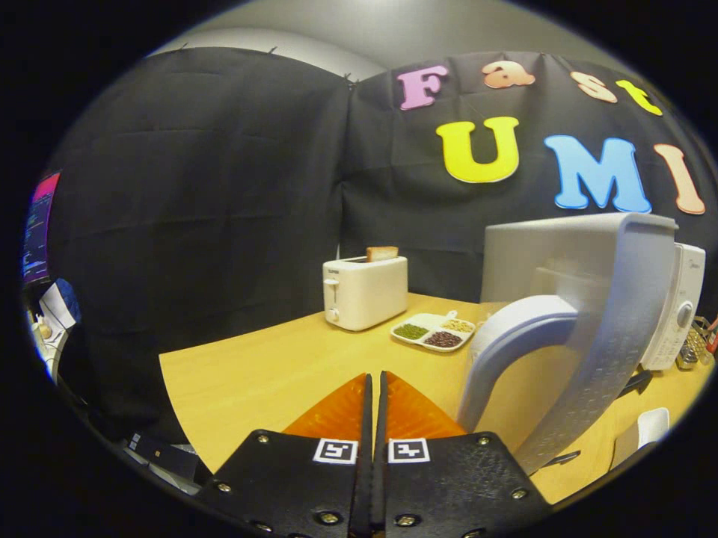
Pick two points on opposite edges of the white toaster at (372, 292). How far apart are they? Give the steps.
Real size ≈ 20.1 cm
Edges: (323, 294), (406, 292)
Size in pixels = √((406 - 323)² + (294 - 292)²) = 83 px
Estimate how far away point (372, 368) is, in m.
0.370
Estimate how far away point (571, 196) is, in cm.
53.2
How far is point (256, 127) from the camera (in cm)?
65.0
